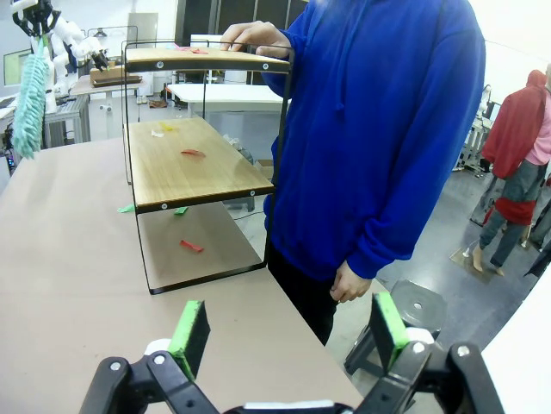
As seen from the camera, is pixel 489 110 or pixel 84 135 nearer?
pixel 84 135

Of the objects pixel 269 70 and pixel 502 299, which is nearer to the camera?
pixel 269 70

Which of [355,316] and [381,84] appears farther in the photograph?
[355,316]

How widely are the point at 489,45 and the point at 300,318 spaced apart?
5894 millimetres

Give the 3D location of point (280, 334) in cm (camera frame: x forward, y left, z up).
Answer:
(42.7, -0.6, -17.2)

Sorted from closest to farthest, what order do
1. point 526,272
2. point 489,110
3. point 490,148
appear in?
1. point 490,148
2. point 526,272
3. point 489,110

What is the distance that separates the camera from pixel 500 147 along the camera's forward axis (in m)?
1.635

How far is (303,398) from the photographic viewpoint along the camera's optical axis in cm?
34.1

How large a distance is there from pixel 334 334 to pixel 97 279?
1.256 metres

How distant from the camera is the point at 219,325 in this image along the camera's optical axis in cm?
42.5

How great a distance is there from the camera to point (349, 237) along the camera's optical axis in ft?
1.762

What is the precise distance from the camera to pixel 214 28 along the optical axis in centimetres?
583.9

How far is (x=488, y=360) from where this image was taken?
0.383m

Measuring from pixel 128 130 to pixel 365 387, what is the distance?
1.268 meters

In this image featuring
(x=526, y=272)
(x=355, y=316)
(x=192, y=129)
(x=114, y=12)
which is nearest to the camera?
(x=192, y=129)

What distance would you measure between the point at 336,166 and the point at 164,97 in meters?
5.749

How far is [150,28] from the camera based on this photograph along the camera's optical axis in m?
4.722

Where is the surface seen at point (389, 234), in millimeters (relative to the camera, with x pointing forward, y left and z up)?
(475, -182, -30)

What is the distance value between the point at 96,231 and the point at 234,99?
144.0cm

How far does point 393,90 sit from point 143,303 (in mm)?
490

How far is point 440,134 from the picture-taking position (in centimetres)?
39.0

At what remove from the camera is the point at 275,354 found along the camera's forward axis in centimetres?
39.5

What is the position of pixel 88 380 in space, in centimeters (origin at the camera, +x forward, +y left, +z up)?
(30.6, 24.1, -21.2)
